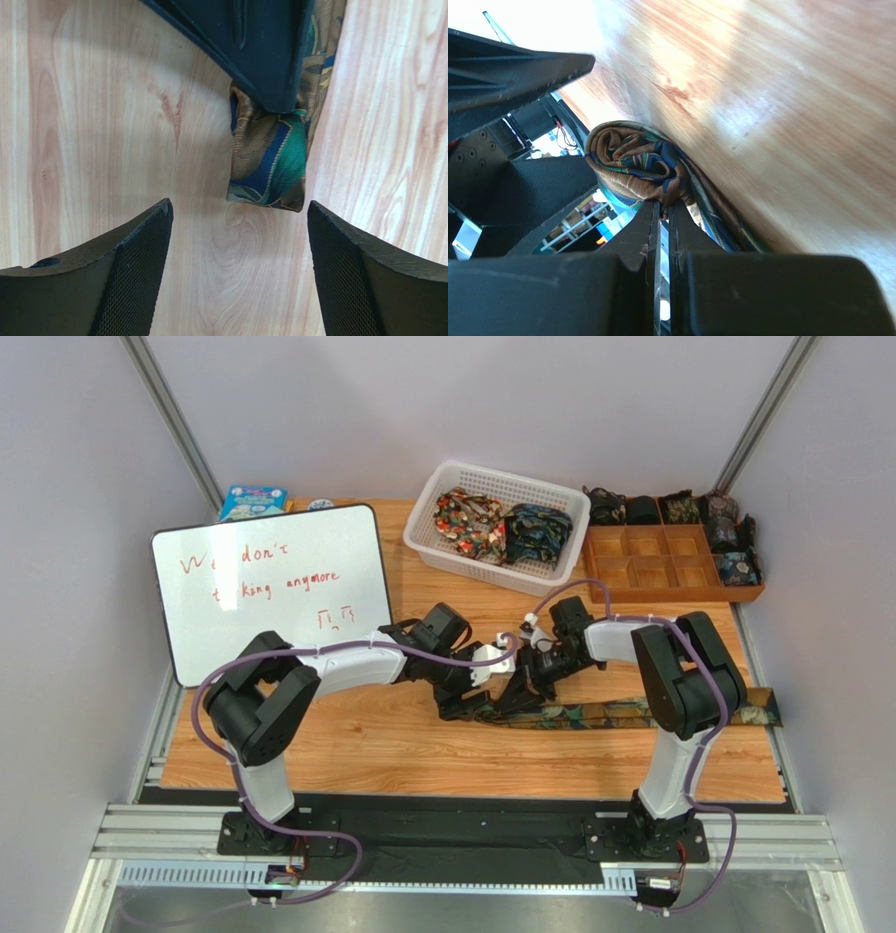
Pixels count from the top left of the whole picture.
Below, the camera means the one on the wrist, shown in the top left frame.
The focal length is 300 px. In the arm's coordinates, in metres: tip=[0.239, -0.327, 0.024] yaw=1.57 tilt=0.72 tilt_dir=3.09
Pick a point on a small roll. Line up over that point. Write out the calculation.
Small roll: pixel (268, 164)
Spot straight below the gripper: (238, 201)
Offset right in the image ≈ 0.012 m
Offset up in the image ≈ 0.025 m
Image right, in the arm's axes = (cos(yaw), sin(yaw)) = (cos(1.57), sin(1.57)) = (0.001, 1.000)
Image up, in the arm's axes = (-sin(yaw), cos(yaw)) = (-1.000, 0.001)
Move = offset right * image right + offset up * image up = 0.012 * (0.001, 1.000) + 0.025 * (-1.000, 0.001) = (-0.025, 0.012) m
New position = tip + move = (0.239, -0.327) + (-0.025, 0.012) = (0.214, -0.315) m
Distance to move = sqrt((-0.025)^2 + 0.012^2) = 0.028 m
Lined up to begin with (within 0.02 m)? 0.028 >= 0.02, so no
